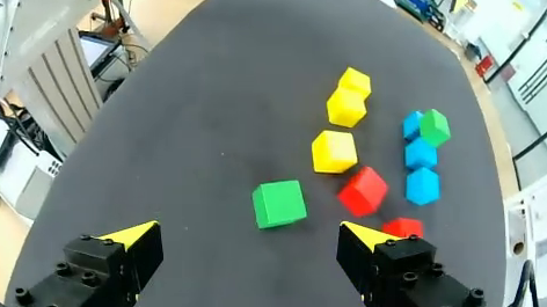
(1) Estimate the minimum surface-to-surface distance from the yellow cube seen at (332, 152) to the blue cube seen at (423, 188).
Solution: 0.091m
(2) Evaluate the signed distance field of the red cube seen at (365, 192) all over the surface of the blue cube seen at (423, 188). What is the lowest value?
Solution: 0.058m
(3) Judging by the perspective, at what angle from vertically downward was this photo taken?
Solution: 32°
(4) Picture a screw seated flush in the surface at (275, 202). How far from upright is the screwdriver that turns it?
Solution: 1°
